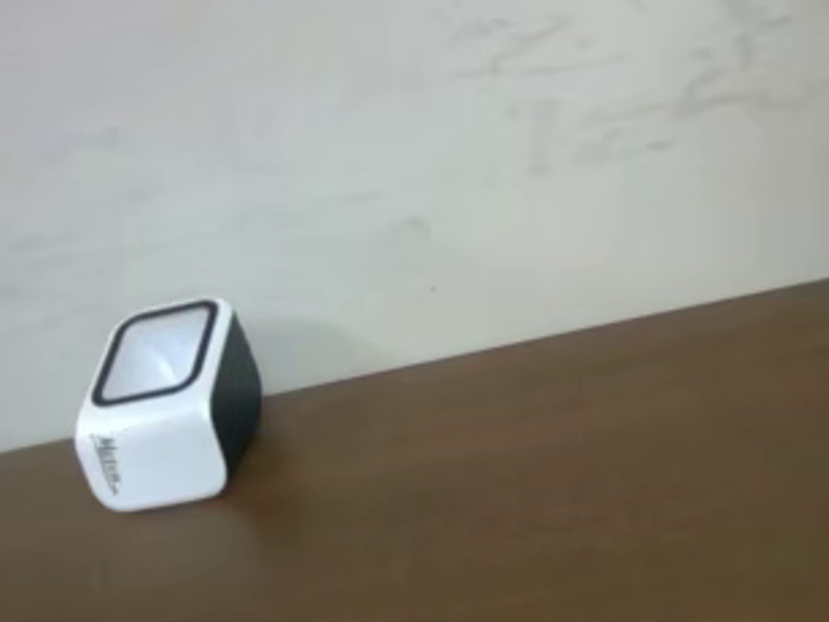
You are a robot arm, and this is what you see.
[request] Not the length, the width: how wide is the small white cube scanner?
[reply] 11.5 centimetres.
